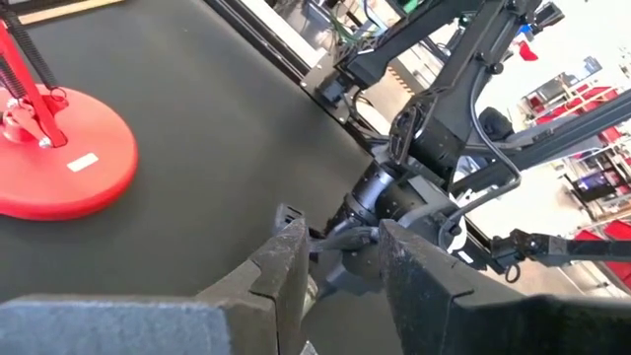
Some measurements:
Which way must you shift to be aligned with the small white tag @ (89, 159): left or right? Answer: left
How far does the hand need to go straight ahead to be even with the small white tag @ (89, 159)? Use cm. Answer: 21.3cm in the pointing direction.
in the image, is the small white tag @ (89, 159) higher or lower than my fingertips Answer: The small white tag @ (89, 159) is higher in the image.
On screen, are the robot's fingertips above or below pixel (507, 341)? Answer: In the shot, the robot's fingertips are above pixel (507, 341).
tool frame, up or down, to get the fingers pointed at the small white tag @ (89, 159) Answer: Go down.
